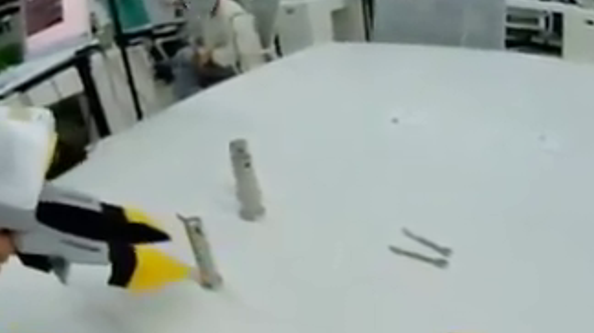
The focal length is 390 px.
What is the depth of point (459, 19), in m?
0.935
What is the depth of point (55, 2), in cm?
77.6
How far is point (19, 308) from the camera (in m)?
0.311
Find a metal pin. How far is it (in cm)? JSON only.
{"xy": [250, 196], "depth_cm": 37.9}
